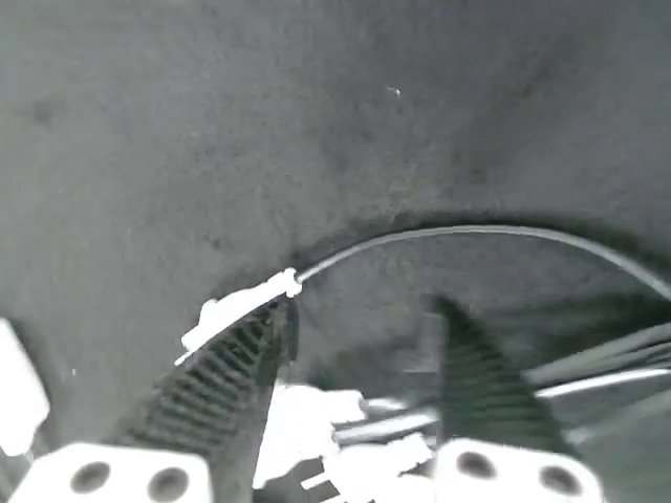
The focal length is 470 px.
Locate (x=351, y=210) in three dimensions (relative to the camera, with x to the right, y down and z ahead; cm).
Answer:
(0.7, -1.1, 15.7)

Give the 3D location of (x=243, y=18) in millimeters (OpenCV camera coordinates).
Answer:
(-26, -68, 143)

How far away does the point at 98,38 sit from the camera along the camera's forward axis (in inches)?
6.09

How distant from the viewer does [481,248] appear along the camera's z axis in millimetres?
152

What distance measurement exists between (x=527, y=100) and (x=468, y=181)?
0.091ft

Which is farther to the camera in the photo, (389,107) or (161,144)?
(161,144)

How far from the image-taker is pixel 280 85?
0.148 m

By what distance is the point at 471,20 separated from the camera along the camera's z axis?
0.428 feet

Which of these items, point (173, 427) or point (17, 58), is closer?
point (173, 427)

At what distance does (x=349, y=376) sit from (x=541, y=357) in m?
0.068

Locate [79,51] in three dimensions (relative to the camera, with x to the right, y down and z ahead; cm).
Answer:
(-8.3, -6.4, 15.8)

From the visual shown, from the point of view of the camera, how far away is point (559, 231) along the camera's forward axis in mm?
145

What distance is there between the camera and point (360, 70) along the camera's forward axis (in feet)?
0.462

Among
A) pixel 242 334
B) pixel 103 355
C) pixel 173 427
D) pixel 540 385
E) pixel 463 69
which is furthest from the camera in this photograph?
pixel 103 355

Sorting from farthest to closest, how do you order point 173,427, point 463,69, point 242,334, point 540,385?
point 540,385, point 463,69, point 242,334, point 173,427

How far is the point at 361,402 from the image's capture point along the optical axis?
7.07 inches

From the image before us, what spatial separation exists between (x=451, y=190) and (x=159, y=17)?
10.5 cm

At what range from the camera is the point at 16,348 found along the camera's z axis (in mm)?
203

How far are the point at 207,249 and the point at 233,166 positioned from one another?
3.4 centimetres

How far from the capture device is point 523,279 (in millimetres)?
153

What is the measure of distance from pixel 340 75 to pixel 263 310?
2.88 inches

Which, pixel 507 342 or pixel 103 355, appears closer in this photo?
pixel 507 342
